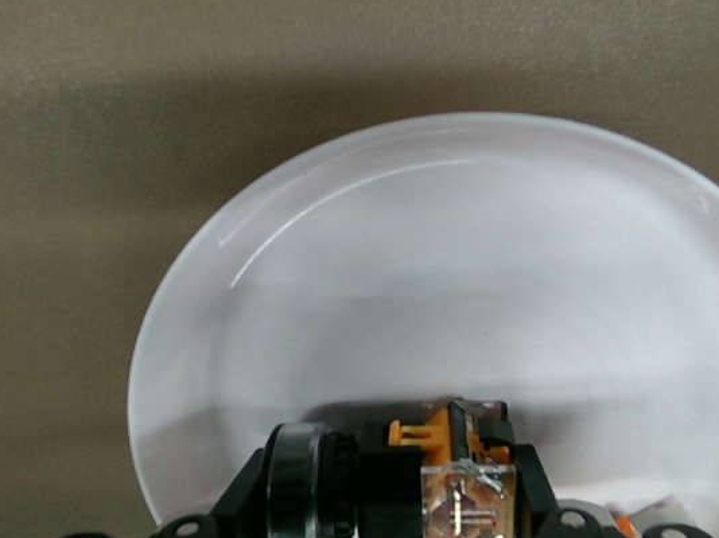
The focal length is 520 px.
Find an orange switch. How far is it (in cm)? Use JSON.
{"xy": [426, 483], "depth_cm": 12.8}
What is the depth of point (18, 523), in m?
0.176
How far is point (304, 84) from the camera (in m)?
0.125
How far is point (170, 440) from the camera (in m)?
0.149
